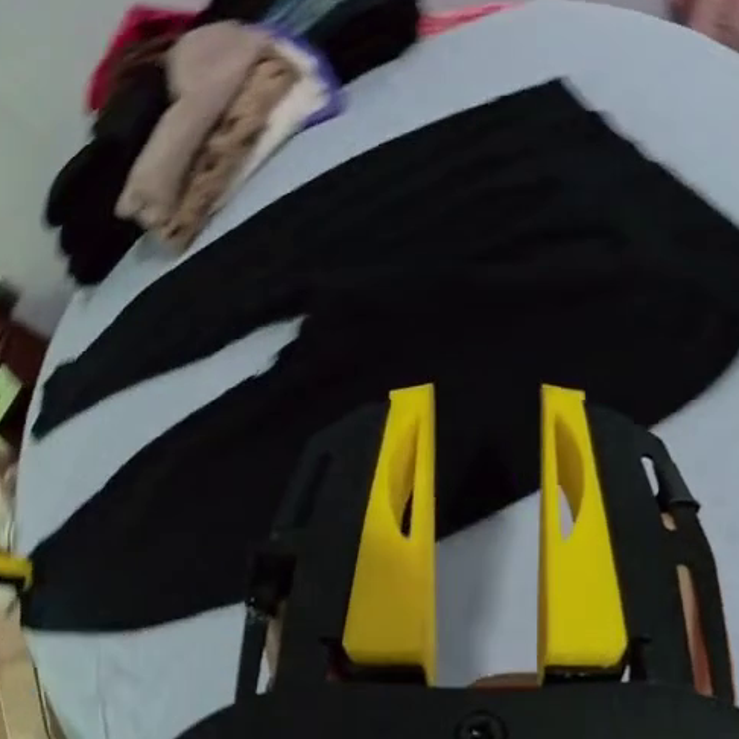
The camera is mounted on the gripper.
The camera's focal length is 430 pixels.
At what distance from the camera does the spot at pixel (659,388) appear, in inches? roughly 8.6 inches
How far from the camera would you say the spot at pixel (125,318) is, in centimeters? roughly 69.6 centimeters
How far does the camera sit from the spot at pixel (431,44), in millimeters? roughly 656 millimeters
